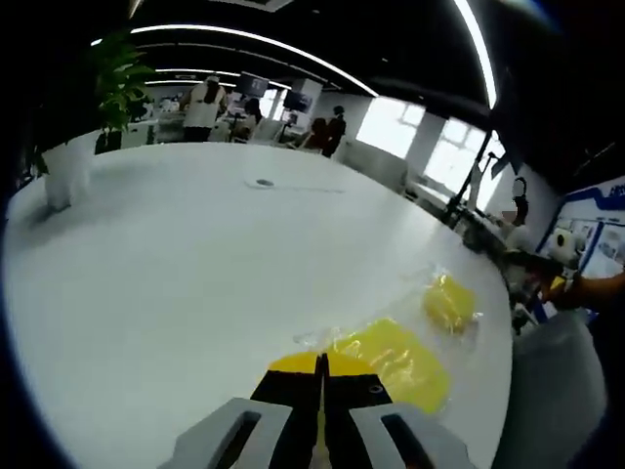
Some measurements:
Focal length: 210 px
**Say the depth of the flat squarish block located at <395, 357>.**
Approximately 11.9cm.

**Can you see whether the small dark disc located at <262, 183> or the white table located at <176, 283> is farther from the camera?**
The small dark disc.

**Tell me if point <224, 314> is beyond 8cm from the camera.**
Yes.

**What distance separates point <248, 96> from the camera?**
Approximately 220.4cm.

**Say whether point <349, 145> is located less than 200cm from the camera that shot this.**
Yes.

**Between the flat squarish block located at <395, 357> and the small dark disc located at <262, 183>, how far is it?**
Approximately 42.2cm.

